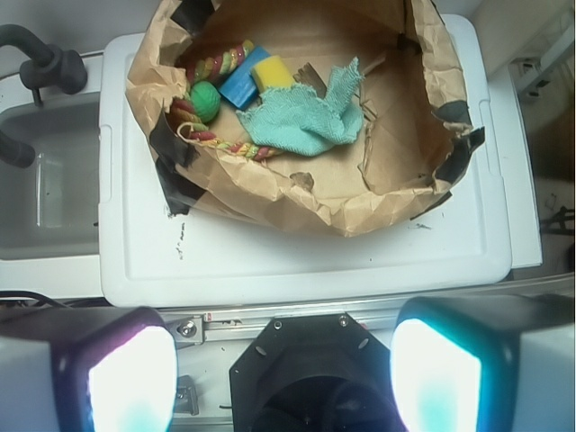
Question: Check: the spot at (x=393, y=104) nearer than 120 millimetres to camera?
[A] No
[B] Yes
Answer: A

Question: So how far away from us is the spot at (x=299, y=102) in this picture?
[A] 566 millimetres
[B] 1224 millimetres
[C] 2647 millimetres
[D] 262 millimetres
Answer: D

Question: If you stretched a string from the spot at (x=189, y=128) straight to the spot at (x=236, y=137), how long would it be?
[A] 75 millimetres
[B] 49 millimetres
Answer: B

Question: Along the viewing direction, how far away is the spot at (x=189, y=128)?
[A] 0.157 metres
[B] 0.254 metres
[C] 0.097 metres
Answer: B

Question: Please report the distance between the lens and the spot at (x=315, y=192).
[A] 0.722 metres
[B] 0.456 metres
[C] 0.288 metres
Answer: C

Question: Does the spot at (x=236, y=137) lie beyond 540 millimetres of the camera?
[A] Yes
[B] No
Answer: B

